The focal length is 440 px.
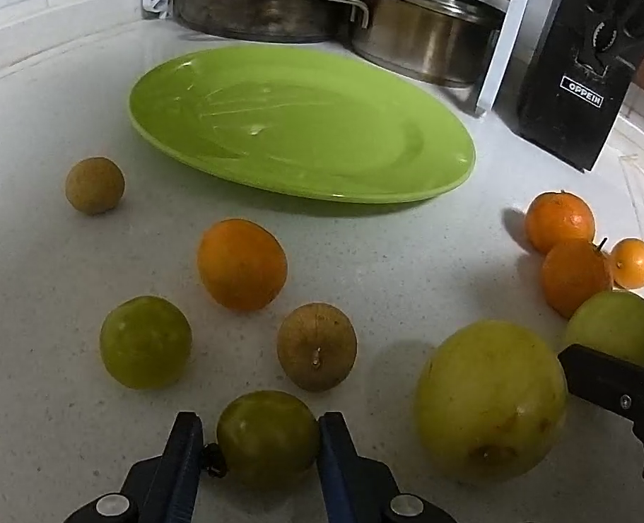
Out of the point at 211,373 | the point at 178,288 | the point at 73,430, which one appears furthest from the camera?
the point at 178,288

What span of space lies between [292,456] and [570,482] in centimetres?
11.6

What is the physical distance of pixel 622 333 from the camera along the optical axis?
138 mm

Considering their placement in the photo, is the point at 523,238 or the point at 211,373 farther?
the point at 523,238

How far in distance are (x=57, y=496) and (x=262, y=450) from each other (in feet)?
0.213

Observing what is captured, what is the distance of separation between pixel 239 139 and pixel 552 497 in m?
0.234

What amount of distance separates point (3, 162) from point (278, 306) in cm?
19.2

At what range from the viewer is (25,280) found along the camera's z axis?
0.148m

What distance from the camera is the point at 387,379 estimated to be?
5.97 inches

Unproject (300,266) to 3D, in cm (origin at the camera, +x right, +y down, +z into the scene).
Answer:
(-0.9, 0.2, 18.3)

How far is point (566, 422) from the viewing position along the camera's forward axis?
0.501 feet

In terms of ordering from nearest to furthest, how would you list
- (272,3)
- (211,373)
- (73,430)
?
1. (73,430)
2. (211,373)
3. (272,3)

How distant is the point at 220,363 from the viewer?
14.2cm

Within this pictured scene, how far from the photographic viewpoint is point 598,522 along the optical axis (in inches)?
4.79

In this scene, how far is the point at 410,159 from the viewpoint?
0.832ft

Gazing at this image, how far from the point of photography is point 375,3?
0.382 metres

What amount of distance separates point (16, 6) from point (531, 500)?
0.536m

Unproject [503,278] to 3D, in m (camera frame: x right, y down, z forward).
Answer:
(0.093, 0.007, 0.209)

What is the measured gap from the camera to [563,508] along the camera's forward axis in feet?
0.409

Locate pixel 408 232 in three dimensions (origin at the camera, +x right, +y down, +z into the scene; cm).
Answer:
(4.4, -1.5, 21.7)

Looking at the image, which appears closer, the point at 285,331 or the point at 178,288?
the point at 285,331

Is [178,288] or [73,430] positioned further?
[178,288]

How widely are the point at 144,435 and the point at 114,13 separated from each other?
0.486m
